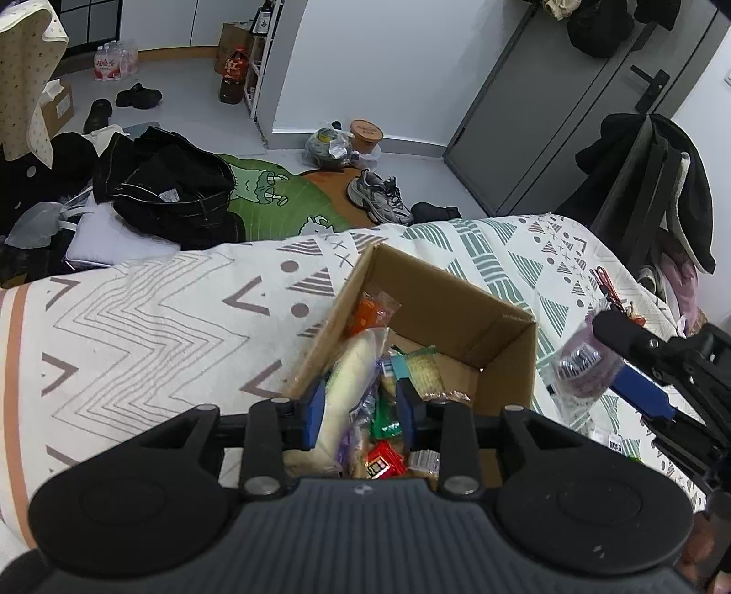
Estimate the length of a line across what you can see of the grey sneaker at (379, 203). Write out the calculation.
Actual size: about 13.7 cm
Edge pixels: (368, 216), (396, 185)
Size in the image = sqrt((396 - 368)^2 + (216 - 185)^2) = 42 px
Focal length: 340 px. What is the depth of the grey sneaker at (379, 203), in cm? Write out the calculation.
Depth = focal length * actual size / size in the image = 340 * 13.7 / 42 = 110.9 cm
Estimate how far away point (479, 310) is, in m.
0.268
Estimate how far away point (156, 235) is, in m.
0.656
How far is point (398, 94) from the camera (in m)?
1.187
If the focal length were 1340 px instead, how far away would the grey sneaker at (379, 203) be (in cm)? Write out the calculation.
Depth = focal length * actual size / size in the image = 1340 * 13.7 / 42 = 437.1 cm
